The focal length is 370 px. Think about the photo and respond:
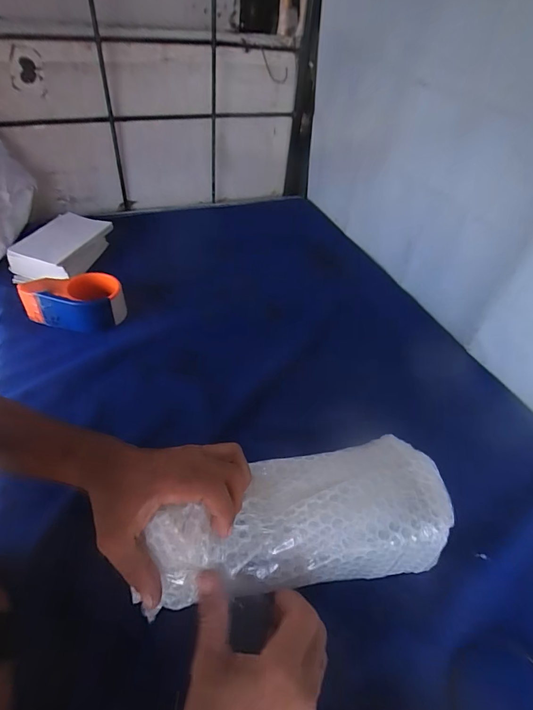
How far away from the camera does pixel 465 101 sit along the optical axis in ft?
1.714

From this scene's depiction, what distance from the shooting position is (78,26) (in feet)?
1.991

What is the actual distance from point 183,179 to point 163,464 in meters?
0.734

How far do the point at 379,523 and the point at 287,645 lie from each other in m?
0.117

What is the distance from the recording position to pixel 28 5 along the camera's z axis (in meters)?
0.579

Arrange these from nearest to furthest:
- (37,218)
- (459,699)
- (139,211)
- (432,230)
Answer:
(459,699) → (432,230) → (37,218) → (139,211)

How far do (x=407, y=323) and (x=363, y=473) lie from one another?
41.5 cm

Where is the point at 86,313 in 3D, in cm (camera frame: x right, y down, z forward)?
(-27.1, -6.3, 56.4)

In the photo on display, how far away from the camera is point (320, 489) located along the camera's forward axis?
1.077 feet

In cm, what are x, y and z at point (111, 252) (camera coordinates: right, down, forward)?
(-31.1, -20.6, 75.2)

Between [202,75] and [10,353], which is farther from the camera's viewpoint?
[202,75]

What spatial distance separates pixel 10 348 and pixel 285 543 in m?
0.481

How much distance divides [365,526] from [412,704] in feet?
0.487

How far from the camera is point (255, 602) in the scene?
34.2cm

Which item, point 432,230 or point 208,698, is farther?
point 432,230

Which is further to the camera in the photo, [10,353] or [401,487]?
[10,353]

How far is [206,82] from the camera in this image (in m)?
0.722

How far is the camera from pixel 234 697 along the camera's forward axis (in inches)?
9.53

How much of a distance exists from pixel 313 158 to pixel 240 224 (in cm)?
26.2

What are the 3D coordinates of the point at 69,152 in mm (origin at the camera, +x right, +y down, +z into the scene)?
(-378, -389, 718)

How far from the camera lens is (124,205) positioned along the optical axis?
2.711ft

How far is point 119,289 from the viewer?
23.42 inches

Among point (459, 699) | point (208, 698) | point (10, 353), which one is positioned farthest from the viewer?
point (10, 353)
